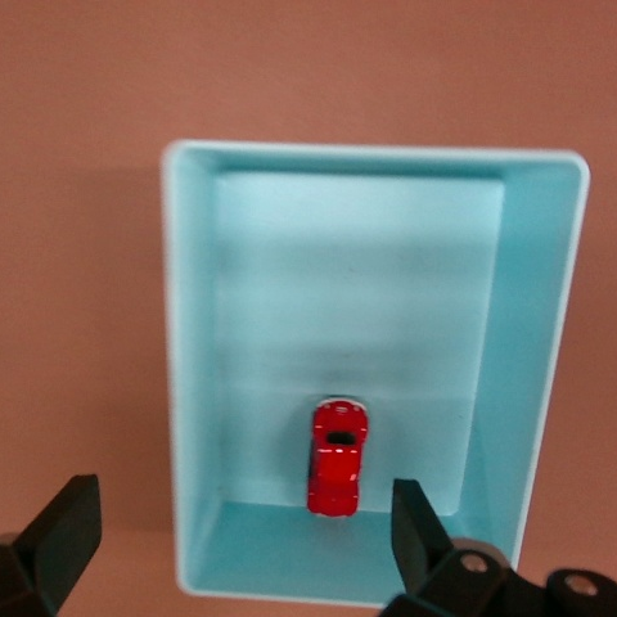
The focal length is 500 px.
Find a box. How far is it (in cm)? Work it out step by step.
Location: (175, 321)
Endpoints: (169, 371), (551, 382)
Size in the image = sqrt((551 - 169)^2 + (382 - 371)^2) = 382 px
Physical size: about 25.0 cm
Depth = focal length * physical size / size in the image = 500 * 25.0 / 382 = 32.7 cm
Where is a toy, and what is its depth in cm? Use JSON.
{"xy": [337, 456], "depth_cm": 40.4}
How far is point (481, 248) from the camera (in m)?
0.40
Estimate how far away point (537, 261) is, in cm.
33.5
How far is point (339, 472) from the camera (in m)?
0.41
